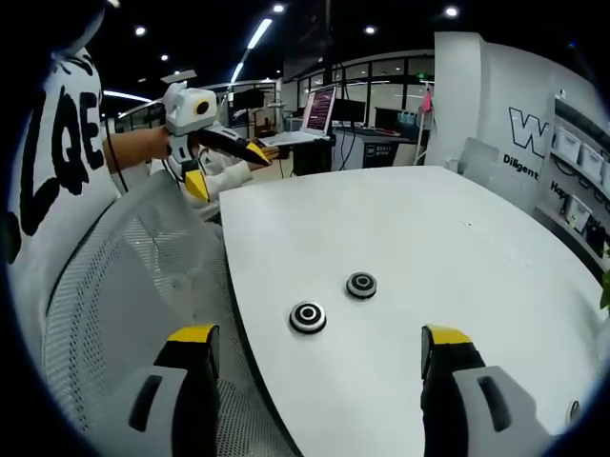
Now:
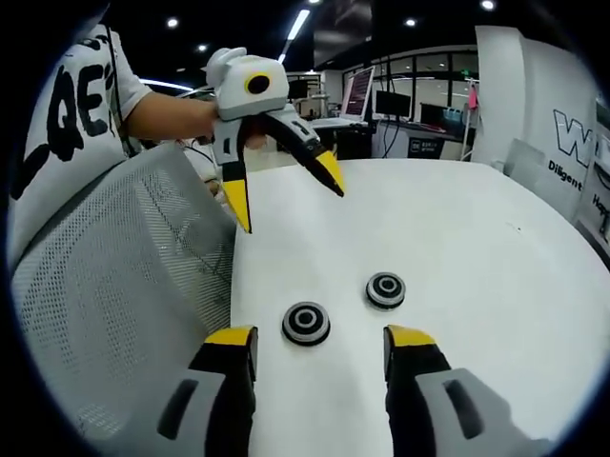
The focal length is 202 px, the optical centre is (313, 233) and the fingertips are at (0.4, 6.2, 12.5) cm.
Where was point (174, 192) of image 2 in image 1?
[172, 220]
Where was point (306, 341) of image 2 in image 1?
[310, 330]
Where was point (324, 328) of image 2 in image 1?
[322, 319]
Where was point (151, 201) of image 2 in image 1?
[156, 230]
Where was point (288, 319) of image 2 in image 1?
[294, 314]
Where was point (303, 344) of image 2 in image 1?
[307, 332]
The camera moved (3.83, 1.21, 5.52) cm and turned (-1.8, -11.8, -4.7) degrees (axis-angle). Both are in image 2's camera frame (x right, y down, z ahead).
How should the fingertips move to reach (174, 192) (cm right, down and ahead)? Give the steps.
Match in image 1: (172, 220)
Lens distortion: large, but it mostly cancels out here
With the camera's turn undone = (172, 220) rotated by (1.8, 11.8, 4.7) degrees = (228, 207)
Disparity in x = 228 - 174 = 54 px
Pixels from centre = 228 - 313 = -85 px
Depth = (focal length * move right - pixels from centre * move ahead) / disparity = (202 * 3.83 - (-85) * 5.52) / 54 = (773.66 - (-469.2)) / 54 = 1242.86 / 54 = 23.0 cm
Right of the camera ≈ -19.4 cm
Down from the camera ≈ -5.7 cm
From the fingertips = (right, down, depth) - fingertips = (-19.4, -5.7, 23.0) - (0.4, 6.2, 12.5) = (-19.8, -11.9, 10.5) cm
If I closed now, would that point be between the fingertips? no
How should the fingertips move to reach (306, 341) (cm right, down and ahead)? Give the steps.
Match in image 1: (310, 330)
Lens distortion: small
With the camera's turn undone = (310, 330) rotated by (1.8, 11.8, 4.7) degrees = (344, 325)
Disparity in x = 344 - 306 = 38 px
Pixels from centre = 344 - 313 = 31 px
Depth = (focal length * move right - pixels from centre * move ahead) / disparity = (202 * 3.83 - 31 * 5.52) / 38 = (773.66 - 171.12) / 38 = 602.54 / 38 = 15.9 cm
Right of the camera ≈ -0.7 cm
Down from the camera ≈ 9.4 cm
From the fingertips = (right, down, depth) - fingertips = (-0.7, 9.4, 15.9) - (0.4, 6.2, 12.5) = (-1.1, 3.2, 3.4) cm
If I closed now, would that point be between the fingertips? no
